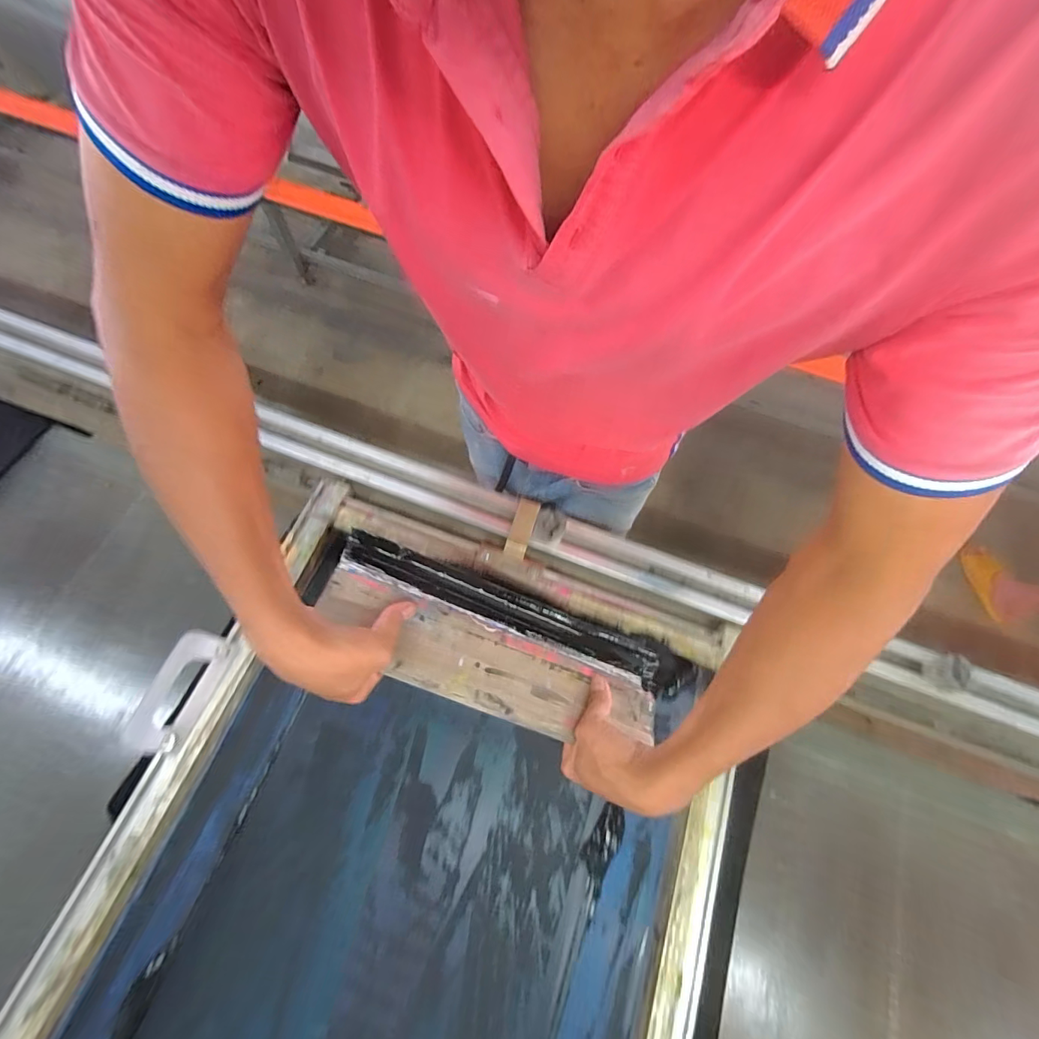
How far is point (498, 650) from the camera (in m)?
0.44
